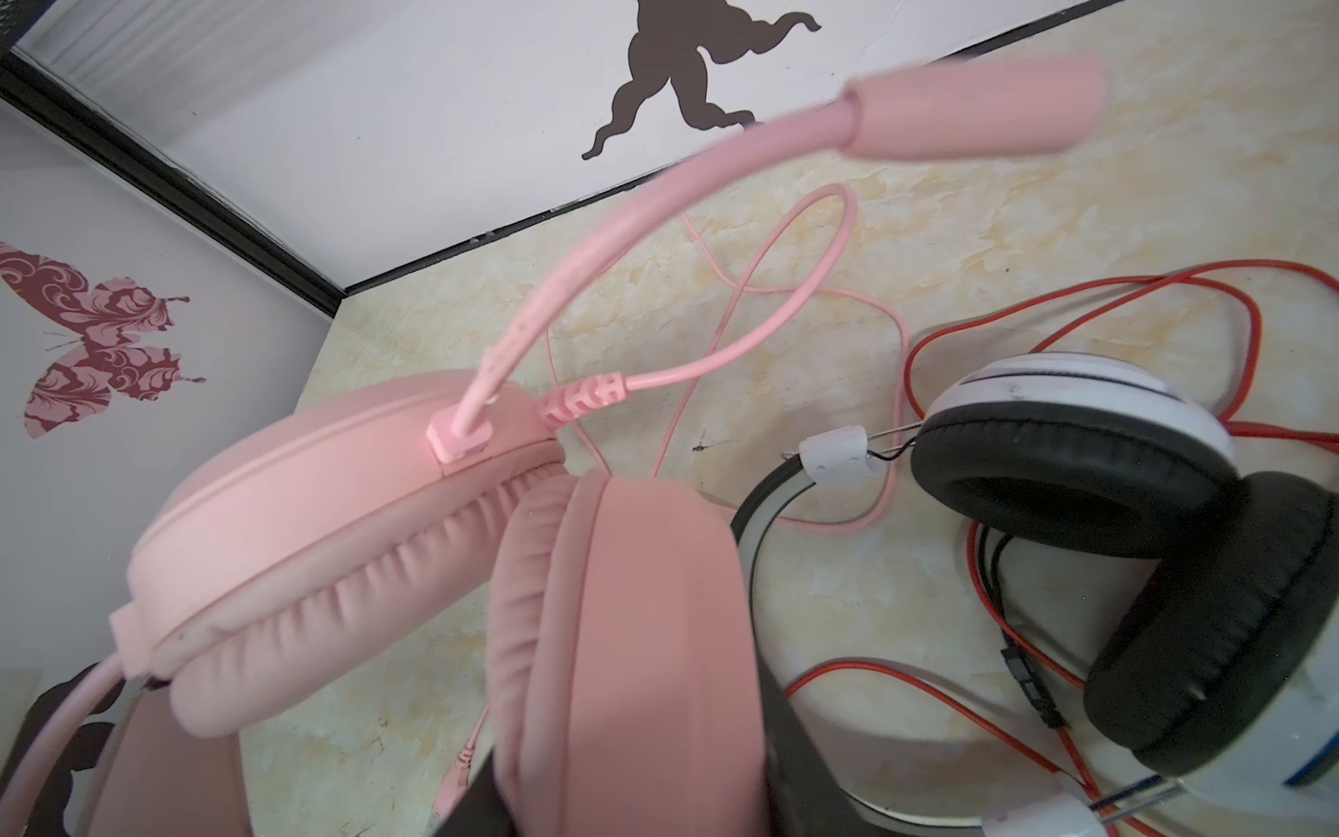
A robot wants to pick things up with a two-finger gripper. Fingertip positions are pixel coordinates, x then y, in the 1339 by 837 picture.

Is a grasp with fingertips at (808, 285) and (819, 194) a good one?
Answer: No

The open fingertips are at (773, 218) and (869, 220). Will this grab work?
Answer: Yes

